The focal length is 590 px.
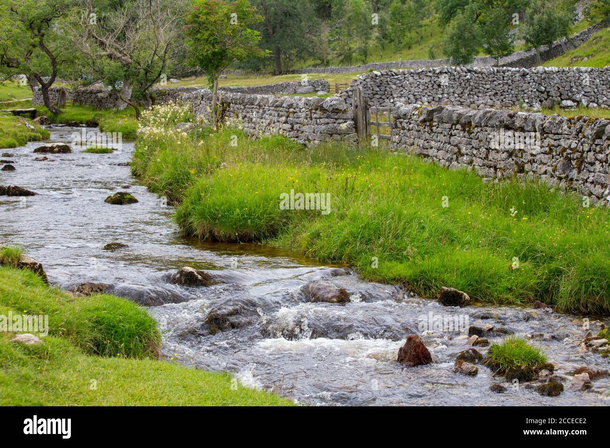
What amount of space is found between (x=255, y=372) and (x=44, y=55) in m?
43.4

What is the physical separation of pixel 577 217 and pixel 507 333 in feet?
11.4

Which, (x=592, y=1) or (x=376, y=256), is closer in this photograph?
(x=376, y=256)

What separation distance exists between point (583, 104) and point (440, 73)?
649 centimetres

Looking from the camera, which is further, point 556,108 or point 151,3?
point 151,3

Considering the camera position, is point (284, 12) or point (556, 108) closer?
point (556, 108)

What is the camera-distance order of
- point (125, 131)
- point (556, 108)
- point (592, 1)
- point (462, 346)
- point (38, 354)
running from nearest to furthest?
point (38, 354) → point (462, 346) → point (556, 108) → point (125, 131) → point (592, 1)

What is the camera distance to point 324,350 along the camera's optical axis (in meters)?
7.18

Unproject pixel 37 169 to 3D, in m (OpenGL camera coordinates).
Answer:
(-9.49, 1.92, -20.80)

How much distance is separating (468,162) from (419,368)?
810 centimetres

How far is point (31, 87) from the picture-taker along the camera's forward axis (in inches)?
1825

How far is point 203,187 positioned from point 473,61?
4293 centimetres

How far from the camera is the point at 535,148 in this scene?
464 inches

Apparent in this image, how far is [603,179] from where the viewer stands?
33.3 feet

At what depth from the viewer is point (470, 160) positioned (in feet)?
44.4

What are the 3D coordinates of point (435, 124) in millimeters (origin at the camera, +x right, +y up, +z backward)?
(3335, 2542, -15008)

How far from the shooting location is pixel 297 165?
586 inches

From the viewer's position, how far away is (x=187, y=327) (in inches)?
300

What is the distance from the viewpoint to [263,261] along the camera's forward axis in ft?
35.4

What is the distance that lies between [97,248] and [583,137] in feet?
30.1

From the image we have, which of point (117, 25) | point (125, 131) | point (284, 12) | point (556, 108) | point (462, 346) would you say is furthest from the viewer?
point (284, 12)

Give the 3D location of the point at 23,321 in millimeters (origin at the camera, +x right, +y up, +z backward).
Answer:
(-2829, -982, -5883)

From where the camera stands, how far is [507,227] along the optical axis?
10602 mm
